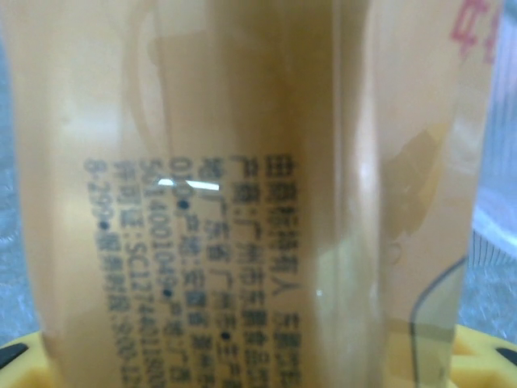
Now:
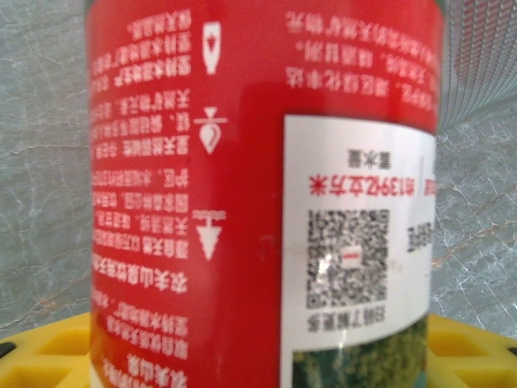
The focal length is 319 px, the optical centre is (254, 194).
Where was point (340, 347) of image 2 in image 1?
out of view
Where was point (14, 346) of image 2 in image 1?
on the gripper
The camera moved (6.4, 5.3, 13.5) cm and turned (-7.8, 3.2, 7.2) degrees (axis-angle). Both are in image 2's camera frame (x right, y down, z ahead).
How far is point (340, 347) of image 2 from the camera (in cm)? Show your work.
Same point in image 1: out of view, so can't triangulate
Estimated depth ≈ 4.7 cm
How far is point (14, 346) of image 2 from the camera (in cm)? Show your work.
Same point in image 1: it moves with the camera, so can't triangulate
Estimated depth ≈ 6.3 cm
